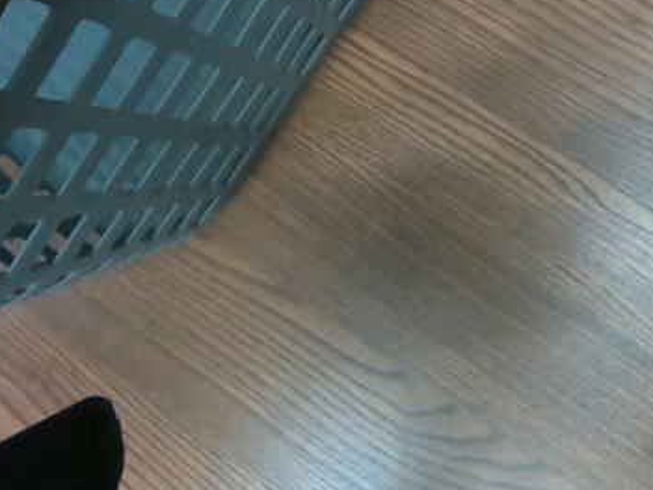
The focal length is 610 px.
Query: Need depth of the point at x=510, y=367 from the camera.
Result: 35.3 centimetres.
Query: In terms of distance to the camera, which is greater: the point at x=88, y=105 or the point at x=274, y=332?
Result: The point at x=274, y=332.
Query: Out of the point at x=579, y=252 and the point at x=6, y=338, which one is the farther away?
Result: The point at x=6, y=338.
Query: Between the point at x=579, y=252 and the point at x=88, y=105, what's the distance?
Result: 26.1 centimetres.
Query: Tell me how far into the scene the point at x=598, y=407 sits, measured from the camera.
Result: 33.7 centimetres.
Query: At what distance from the camera does the point at x=41, y=187 appear?
Result: 23.3 centimetres.
